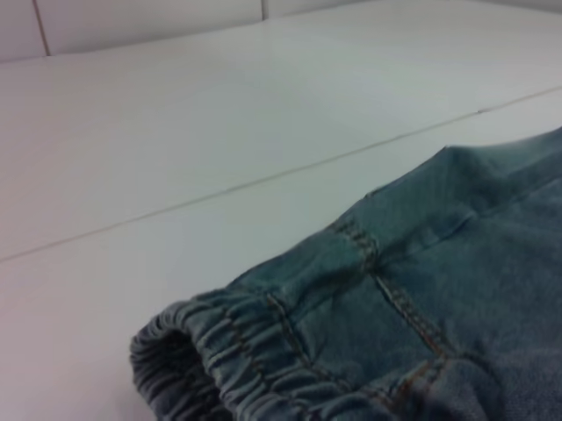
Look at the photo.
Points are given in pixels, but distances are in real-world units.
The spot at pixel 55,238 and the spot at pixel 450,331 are 270 millimeters apart.
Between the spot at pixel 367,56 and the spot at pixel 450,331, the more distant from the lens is the spot at pixel 367,56.
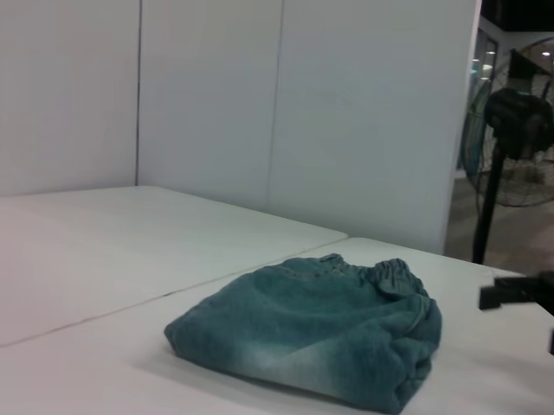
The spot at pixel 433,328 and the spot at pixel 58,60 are 933 millimeters apart.
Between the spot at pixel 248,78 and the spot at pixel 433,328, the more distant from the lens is the spot at pixel 248,78.
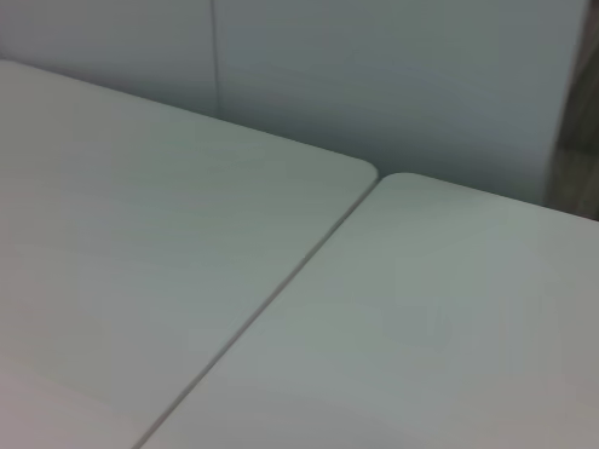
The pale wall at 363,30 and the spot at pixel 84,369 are 447 millimeters apart.
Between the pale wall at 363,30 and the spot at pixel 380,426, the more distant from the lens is the pale wall at 363,30.
